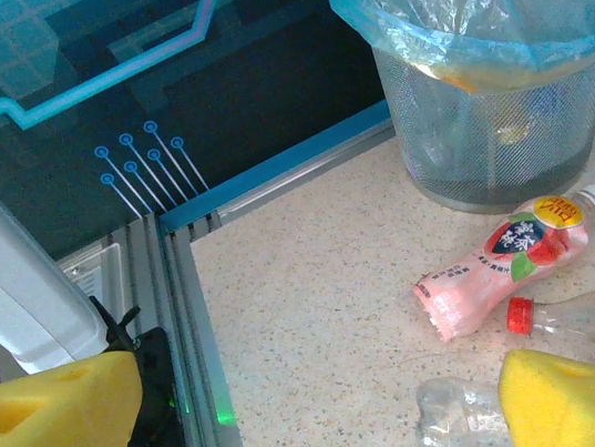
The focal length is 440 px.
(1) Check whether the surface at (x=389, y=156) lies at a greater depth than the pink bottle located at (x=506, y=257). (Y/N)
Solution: Y
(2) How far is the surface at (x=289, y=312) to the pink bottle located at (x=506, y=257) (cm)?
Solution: 22.9 centimeters
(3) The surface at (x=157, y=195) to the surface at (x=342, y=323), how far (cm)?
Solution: 36.4 centimeters
